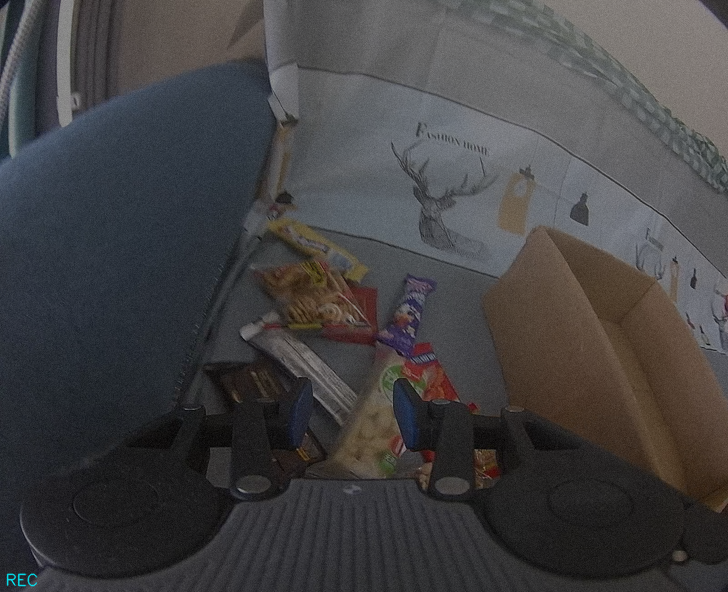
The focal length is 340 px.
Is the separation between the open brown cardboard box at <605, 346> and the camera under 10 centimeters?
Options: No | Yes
No
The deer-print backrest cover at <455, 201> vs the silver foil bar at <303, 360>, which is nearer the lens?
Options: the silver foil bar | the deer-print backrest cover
the silver foil bar
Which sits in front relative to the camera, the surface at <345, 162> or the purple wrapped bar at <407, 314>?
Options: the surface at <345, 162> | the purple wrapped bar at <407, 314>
the purple wrapped bar at <407, 314>
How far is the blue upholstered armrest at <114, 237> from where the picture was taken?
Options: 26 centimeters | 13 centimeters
13 centimeters
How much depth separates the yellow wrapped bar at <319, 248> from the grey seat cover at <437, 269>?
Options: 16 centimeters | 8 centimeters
8 centimeters
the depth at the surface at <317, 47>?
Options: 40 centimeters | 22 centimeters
40 centimeters
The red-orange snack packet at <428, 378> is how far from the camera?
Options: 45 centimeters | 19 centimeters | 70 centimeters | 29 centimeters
29 centimeters
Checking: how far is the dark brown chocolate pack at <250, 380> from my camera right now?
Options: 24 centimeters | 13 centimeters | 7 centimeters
24 centimeters
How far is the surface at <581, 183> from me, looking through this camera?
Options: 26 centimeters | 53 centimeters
53 centimeters
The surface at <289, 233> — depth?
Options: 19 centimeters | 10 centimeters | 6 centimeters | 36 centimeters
36 centimeters
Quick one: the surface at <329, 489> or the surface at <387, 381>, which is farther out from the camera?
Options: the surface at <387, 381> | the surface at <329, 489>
the surface at <387, 381>
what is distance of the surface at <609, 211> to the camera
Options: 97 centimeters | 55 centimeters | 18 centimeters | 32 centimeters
55 centimeters
